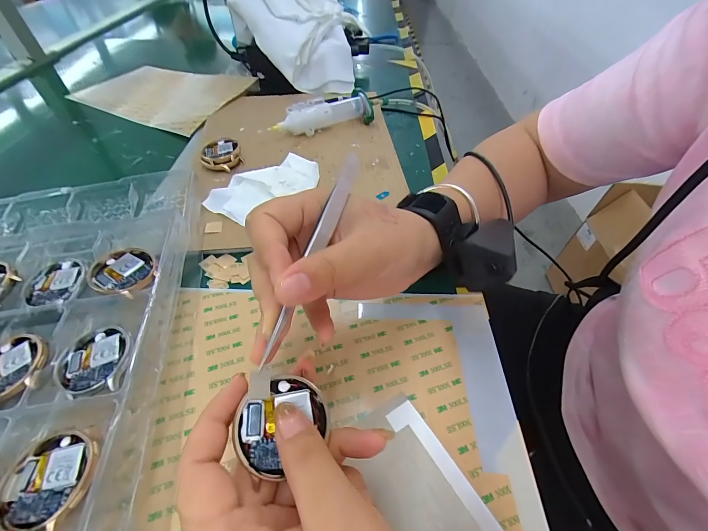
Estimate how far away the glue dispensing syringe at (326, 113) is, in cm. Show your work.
Endpoints: (268, 129), (371, 105)
Real size ≈ 14.3 cm
Size in pixels = √((371 - 268)² + (129 - 105)²) = 106 px
Focal length ≈ 320 px
Distance from the camera = focal length × real size / size in pixels = 320 × 14.3 / 106 = 43.2 cm
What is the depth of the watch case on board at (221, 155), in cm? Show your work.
Endpoints: (200, 156), (240, 156)
Real size ≈ 4.8 cm
Size in pixels = 240 - 200 = 40 px
Distance from the camera = focal length × real size / size in pixels = 320 × 4.8 / 40 = 38.4 cm
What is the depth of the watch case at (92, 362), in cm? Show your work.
Endpoints: (58, 362), (124, 362)
Real size ≈ 4.3 cm
Size in pixels = 124 - 58 = 66 px
Distance from the camera = focal length × real size / size in pixels = 320 × 4.3 / 66 = 20.8 cm
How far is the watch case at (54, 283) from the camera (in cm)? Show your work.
Endpoints: (25, 290), (81, 278)
Real size ≈ 4.4 cm
Size in pixels = √((81 - 25)² + (290 - 278)²) = 57 px
Distance from the camera = focal length × real size / size in pixels = 320 × 4.4 / 57 = 24.7 cm
